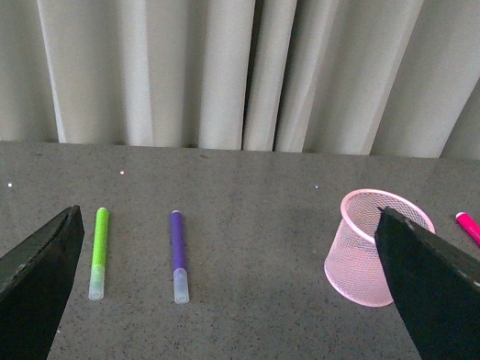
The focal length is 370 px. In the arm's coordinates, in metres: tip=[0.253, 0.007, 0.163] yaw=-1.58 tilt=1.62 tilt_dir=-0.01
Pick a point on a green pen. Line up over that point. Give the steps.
Green pen: at (101, 233)
Where the gripper would land: below the picture
Error right in the picture ≈ -0.115 m
Error up in the picture ≈ 0.277 m
Picture right, in the arm's axes = (cos(yaw), sin(yaw)) = (cos(-1.58), sin(-1.58)) = (-0.009, -1.000)
Picture up, in the arm's axes = (-sin(yaw), cos(yaw)) = (1.000, -0.009)
Move = error right × picture right + error up × picture up = -0.115 × (-0.009, -1.000) + 0.277 × (1.000, -0.009) = (0.278, 0.113) m
New position = tip + move = (0.253, 0.007) + (0.278, 0.113) = (0.531, 0.120) m
Distance to move = √(0.278² + 0.113²) = 0.300 m
Lined up already (within 0.02 m)? 0.300 ≥ 0.02, so no
